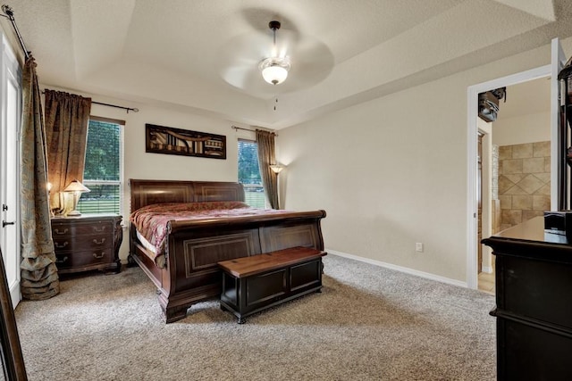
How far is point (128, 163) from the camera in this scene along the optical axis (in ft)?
13.6

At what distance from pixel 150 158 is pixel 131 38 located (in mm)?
1789

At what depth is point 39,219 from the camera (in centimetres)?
272

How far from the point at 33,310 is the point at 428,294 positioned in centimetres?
392

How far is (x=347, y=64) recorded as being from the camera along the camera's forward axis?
12.4ft

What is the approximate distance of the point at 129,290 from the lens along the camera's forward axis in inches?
115

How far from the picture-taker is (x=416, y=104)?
3496 mm

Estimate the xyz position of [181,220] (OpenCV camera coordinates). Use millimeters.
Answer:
(-900, 263, 2229)

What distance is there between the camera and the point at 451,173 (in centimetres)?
317

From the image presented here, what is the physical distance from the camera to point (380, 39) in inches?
128

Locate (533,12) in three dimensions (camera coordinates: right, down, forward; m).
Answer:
(2.12, -1.53, 2.21)

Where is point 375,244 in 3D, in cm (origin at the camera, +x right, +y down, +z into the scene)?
(138, 82, 397)

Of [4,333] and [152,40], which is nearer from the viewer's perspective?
[4,333]

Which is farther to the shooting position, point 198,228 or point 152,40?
point 152,40

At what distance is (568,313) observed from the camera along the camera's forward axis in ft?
2.58

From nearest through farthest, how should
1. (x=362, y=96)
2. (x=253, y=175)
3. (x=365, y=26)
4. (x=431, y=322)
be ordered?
(x=431, y=322)
(x=365, y=26)
(x=362, y=96)
(x=253, y=175)

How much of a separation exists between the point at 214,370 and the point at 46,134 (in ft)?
12.1

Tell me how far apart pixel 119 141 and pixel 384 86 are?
4096 mm

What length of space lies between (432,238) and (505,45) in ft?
7.31

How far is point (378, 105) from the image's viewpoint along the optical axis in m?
3.94

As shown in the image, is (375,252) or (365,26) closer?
(365,26)

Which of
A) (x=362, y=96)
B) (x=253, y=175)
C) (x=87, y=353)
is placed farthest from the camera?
(x=253, y=175)

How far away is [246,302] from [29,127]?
281 cm
